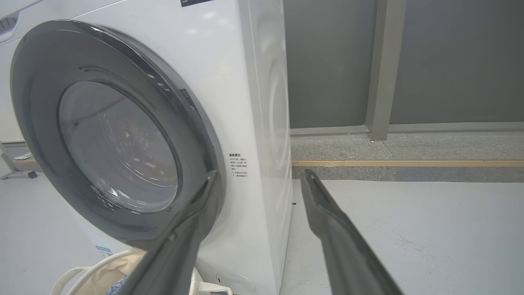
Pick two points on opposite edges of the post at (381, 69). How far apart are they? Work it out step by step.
Physical size ≈ 12.1 cm
Edge pixels: (371, 68), (397, 71)
Apparent size = √((397 − 371)² + (71 − 68)²) = 26 px
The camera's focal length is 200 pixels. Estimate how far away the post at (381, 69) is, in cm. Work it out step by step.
Distance from the camera = focal length × physical size / apparent size = 200 × 12.1 / 26 = 93.1 cm
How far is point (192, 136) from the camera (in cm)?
31.5
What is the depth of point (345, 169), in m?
1.003
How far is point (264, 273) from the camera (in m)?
0.475
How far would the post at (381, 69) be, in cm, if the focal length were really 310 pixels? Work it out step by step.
Distance from the camera = focal length × physical size / apparent size = 310 × 12.1 / 26 = 144.3 cm
